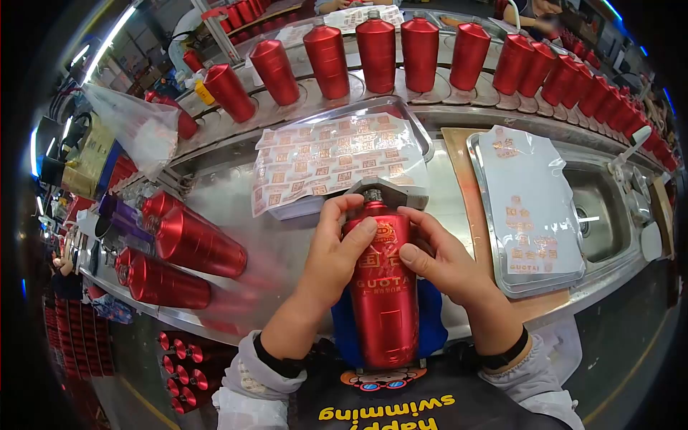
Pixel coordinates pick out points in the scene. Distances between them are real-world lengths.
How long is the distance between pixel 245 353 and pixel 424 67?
0.63m

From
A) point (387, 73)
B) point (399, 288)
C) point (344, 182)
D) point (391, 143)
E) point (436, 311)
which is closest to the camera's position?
point (399, 288)

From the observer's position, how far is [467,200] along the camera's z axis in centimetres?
37.0

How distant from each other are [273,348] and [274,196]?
24.0cm

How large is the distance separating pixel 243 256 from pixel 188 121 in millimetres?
560

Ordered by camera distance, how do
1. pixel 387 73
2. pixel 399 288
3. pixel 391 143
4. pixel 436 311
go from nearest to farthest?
pixel 399 288
pixel 436 311
pixel 391 143
pixel 387 73

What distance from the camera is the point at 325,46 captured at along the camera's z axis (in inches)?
13.30

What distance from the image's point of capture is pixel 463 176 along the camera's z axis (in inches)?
15.52

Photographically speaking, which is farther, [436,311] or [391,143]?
[391,143]

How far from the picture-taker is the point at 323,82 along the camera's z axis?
1.431ft

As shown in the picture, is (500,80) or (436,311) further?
(500,80)

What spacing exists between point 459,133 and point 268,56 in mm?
469

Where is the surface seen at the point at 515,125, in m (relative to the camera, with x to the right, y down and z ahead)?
(0.409, -0.257, 0.407)

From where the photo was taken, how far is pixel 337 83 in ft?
1.45

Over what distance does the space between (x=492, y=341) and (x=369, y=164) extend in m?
0.32

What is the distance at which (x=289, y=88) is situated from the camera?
46.4cm

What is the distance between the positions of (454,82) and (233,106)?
0.57 m

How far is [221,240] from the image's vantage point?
12.77 inches

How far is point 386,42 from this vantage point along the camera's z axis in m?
0.33

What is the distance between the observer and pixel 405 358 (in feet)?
0.71

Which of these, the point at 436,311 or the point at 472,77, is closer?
the point at 436,311

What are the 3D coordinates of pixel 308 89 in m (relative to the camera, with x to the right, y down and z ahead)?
(-0.129, -0.375, 0.512)

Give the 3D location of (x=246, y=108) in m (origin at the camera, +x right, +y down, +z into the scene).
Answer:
(-0.292, -0.319, 0.483)
